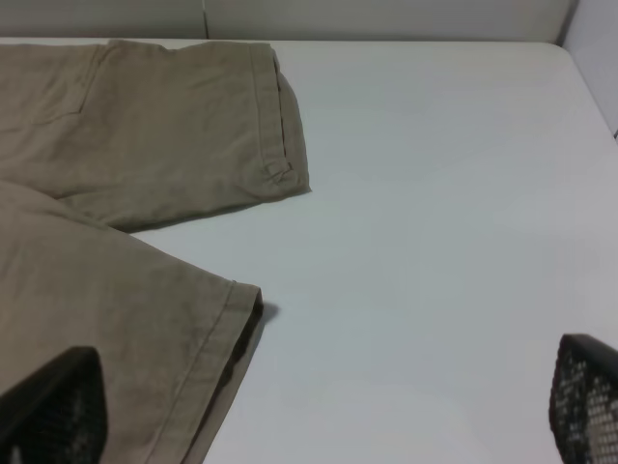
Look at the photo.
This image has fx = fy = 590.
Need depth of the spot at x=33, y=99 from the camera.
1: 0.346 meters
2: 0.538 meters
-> 2: 0.538 meters
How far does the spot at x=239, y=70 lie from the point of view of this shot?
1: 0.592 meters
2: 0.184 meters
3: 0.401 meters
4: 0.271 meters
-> 1: 0.592 meters
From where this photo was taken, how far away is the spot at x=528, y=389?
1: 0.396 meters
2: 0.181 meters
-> 1: 0.396 meters
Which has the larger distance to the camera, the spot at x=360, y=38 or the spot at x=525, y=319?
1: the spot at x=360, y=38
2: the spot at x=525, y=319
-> 1: the spot at x=360, y=38
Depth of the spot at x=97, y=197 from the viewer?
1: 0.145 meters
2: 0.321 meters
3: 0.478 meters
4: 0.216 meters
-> 3: 0.478 meters
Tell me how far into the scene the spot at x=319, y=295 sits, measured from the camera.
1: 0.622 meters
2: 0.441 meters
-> 2: 0.441 meters
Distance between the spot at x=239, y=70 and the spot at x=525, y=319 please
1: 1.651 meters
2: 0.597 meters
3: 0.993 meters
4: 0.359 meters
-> 4: 0.359 meters
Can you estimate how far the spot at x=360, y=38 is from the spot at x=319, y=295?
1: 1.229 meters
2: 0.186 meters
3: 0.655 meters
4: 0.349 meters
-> 4: 0.349 meters
